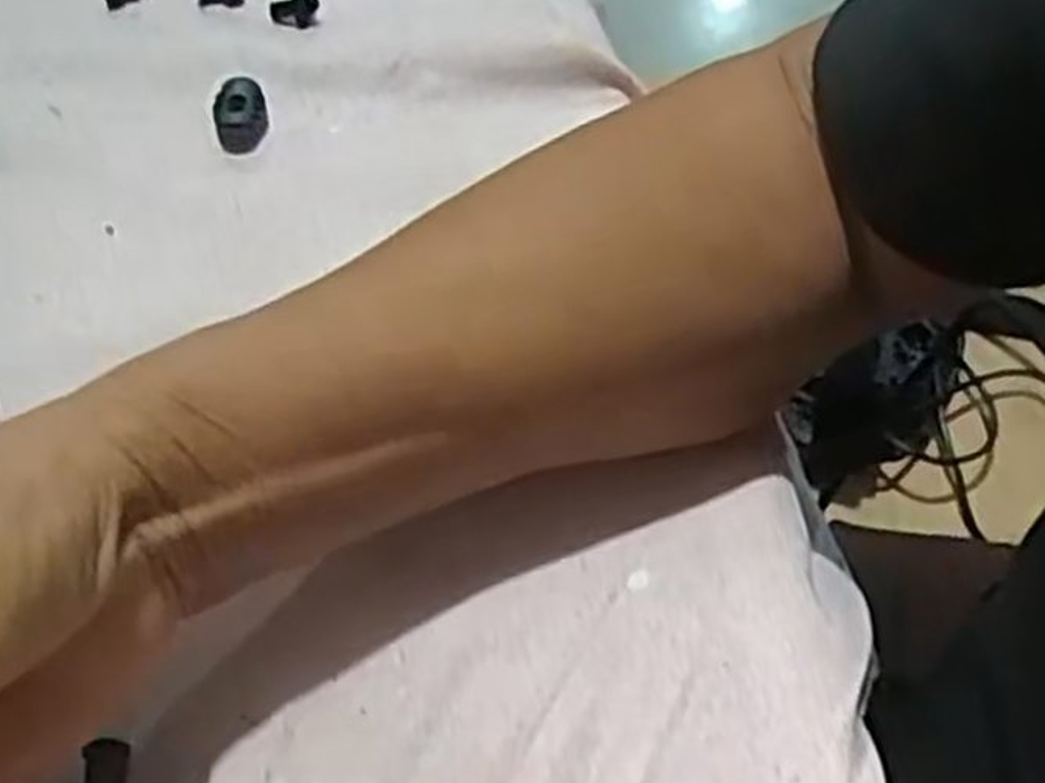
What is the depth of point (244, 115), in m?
0.399
